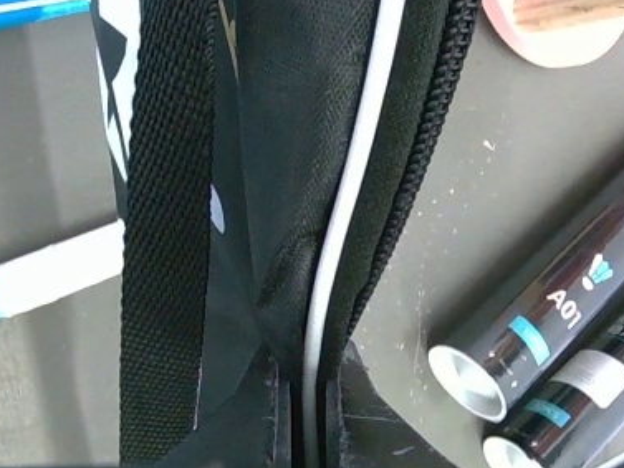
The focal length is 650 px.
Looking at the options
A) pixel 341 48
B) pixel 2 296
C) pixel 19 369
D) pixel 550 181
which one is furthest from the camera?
pixel 550 181

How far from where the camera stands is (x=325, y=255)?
0.10 m

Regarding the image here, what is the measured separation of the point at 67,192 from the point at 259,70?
26.1 centimetres

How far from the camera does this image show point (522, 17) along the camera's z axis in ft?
1.47

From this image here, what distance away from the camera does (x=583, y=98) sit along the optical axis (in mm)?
541

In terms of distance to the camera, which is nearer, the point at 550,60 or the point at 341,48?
the point at 341,48

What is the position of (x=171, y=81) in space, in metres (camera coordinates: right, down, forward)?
(-0.024, -0.026, 0.111)

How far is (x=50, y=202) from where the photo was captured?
12.99 inches

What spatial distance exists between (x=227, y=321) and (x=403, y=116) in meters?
0.06

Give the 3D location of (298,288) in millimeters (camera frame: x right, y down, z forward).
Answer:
(-2, 9, 104)

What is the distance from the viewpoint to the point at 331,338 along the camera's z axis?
108 mm

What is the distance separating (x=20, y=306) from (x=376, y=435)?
265 millimetres

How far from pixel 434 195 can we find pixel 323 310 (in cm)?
37.3

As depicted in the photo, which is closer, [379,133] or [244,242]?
[379,133]

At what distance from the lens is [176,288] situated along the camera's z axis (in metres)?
0.13

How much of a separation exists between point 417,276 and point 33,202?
0.855 feet

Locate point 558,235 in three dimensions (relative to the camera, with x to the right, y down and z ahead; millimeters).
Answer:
(191, 2, 502)

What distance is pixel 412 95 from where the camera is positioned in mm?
93

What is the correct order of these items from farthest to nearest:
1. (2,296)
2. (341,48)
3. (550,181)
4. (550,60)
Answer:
(550,181)
(550,60)
(2,296)
(341,48)

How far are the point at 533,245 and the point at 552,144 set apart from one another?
83mm

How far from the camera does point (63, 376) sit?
0.34 m

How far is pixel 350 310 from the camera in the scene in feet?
0.35

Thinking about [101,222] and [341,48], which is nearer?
[341,48]
